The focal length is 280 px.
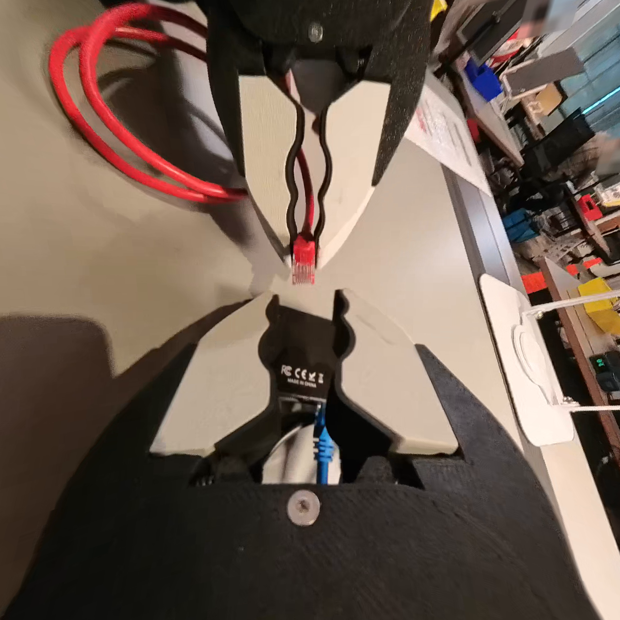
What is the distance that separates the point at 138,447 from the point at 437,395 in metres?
0.075

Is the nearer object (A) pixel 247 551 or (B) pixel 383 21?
(A) pixel 247 551

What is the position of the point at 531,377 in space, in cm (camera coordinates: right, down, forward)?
(29.2, 9.0, 37.0)

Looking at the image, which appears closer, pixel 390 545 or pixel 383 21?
pixel 390 545

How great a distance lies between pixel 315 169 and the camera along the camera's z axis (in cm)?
26.8

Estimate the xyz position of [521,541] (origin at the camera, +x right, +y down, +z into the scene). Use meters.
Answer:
(0.037, 0.041, 0.048)

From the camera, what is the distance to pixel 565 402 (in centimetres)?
36.8

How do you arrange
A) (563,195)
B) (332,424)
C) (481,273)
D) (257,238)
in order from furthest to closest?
(563,195), (481,273), (257,238), (332,424)

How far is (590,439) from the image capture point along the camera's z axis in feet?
3.841

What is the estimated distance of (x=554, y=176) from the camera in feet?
10.189

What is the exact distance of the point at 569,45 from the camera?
4.951m

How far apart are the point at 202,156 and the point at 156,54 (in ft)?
0.281

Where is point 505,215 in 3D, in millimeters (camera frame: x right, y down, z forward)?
(2583, -1240, 3743)

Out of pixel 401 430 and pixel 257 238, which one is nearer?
pixel 401 430

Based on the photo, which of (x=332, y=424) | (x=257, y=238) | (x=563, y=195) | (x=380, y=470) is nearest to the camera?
(x=380, y=470)

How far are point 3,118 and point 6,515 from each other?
17.5 cm

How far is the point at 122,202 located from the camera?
0.156 meters

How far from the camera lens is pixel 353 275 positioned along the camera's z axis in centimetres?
24.7

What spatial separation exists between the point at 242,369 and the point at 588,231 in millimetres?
4462

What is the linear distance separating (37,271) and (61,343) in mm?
35

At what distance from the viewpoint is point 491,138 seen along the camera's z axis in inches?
81.90

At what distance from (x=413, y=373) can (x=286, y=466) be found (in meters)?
0.111

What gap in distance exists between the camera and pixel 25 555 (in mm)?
95
